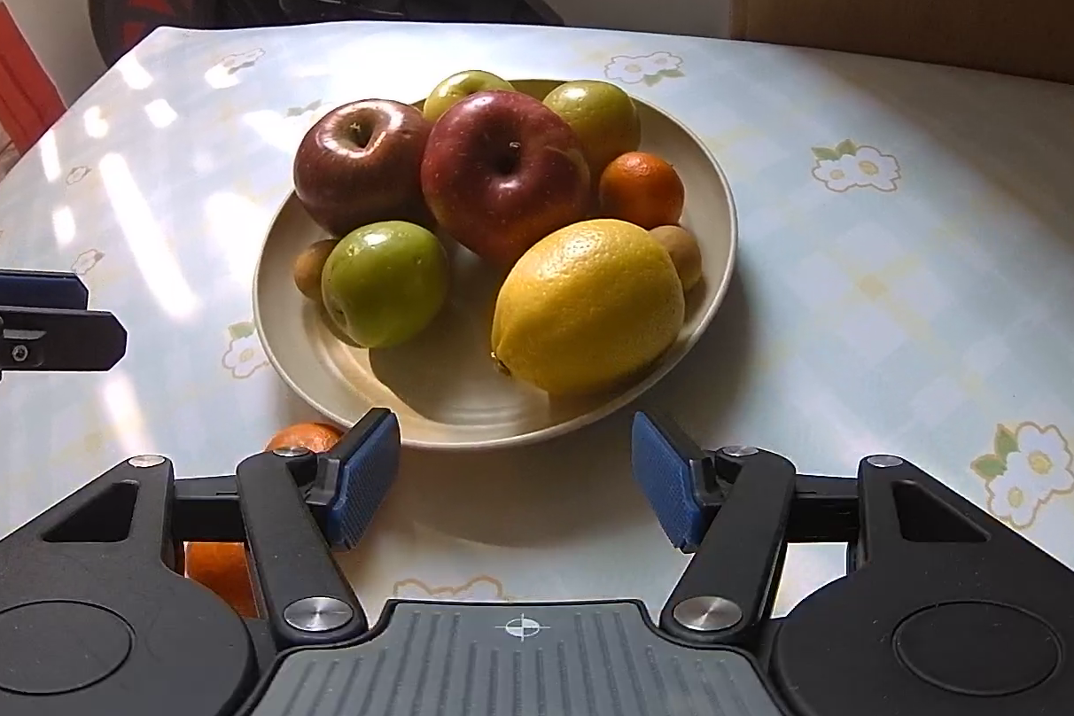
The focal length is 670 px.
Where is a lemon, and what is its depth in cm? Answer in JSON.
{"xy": [587, 307], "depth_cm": 19.5}
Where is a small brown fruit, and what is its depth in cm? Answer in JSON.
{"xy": [313, 267], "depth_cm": 26.3}
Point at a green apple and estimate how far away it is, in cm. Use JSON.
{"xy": [386, 284], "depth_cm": 23.2}
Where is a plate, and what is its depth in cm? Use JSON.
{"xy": [457, 417], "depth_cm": 23.4}
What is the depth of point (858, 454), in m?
0.20
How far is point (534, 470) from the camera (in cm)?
22.1
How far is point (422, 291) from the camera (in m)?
0.24
